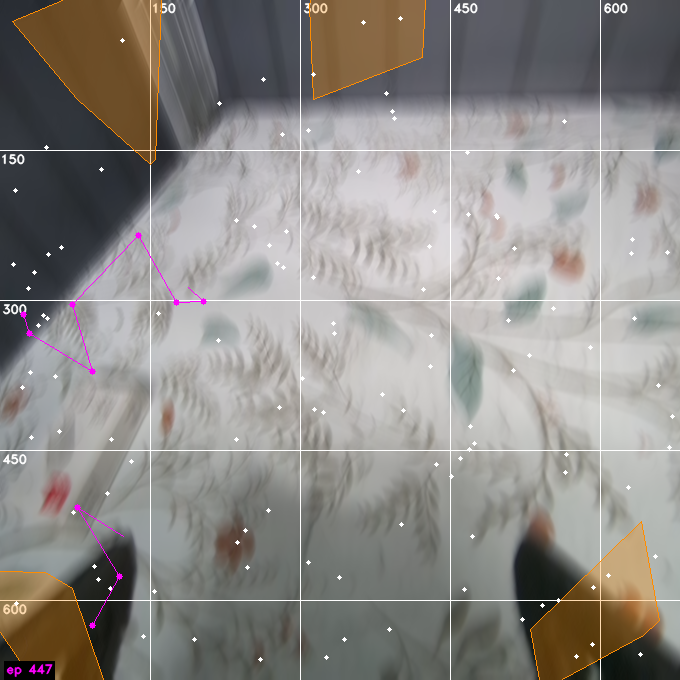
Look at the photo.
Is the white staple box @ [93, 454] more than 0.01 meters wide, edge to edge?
yep
